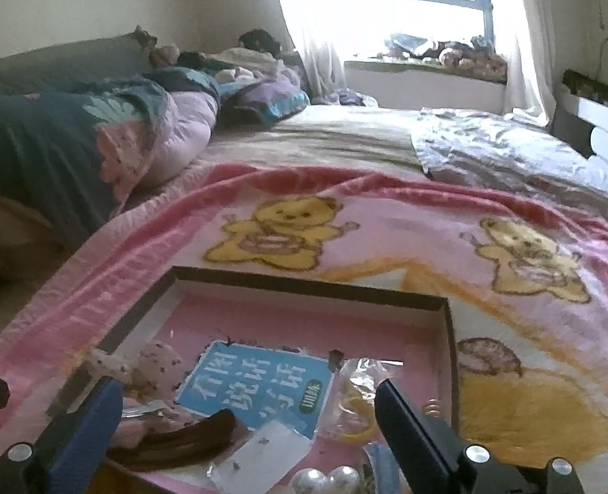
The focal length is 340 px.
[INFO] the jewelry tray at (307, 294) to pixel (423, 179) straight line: 459 mm.
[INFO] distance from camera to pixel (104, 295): 392 mm.
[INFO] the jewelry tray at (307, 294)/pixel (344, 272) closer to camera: The jewelry tray at (307, 294).
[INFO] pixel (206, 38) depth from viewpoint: 2412 mm.
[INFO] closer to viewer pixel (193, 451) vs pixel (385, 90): Pixel (193, 451).
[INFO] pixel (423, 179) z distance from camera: 679 mm.
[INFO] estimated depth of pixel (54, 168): 400 mm.
